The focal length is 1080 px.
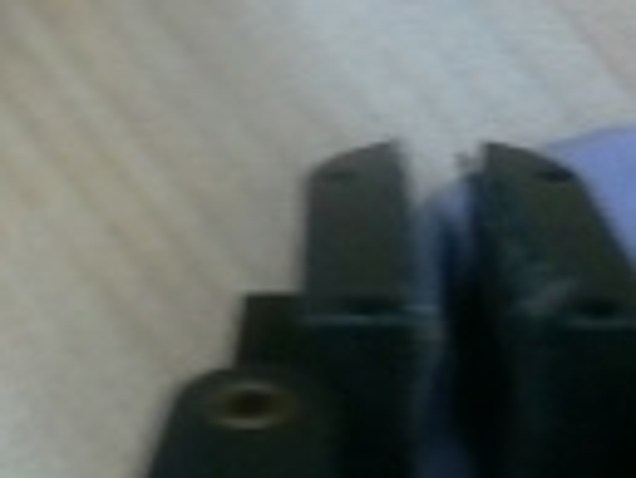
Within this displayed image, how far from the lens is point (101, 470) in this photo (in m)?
0.108

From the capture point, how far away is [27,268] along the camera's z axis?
0.113 m

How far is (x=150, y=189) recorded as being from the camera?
116 mm

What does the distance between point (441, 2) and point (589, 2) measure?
0.017 meters

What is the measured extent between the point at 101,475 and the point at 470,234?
1.76 inches

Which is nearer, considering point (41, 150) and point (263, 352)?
point (263, 352)

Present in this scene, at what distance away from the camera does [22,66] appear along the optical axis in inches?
4.71

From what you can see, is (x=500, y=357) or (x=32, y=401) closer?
(x=500, y=357)

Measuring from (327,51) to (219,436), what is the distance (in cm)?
6.5

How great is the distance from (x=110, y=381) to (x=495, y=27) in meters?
0.058

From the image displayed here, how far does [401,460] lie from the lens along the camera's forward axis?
7.7cm

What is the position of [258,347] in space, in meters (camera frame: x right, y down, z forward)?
(-0.004, 0.008, 0.082)

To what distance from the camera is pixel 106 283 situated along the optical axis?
0.113m

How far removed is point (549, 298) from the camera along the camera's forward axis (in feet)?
0.249

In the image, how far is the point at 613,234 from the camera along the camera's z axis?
8.3 centimetres

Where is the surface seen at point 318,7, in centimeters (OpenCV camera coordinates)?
(0.0, -2.7, 12.3)

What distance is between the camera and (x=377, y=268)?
0.264 ft

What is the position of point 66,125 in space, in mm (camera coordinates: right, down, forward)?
(-28, -13, 118)
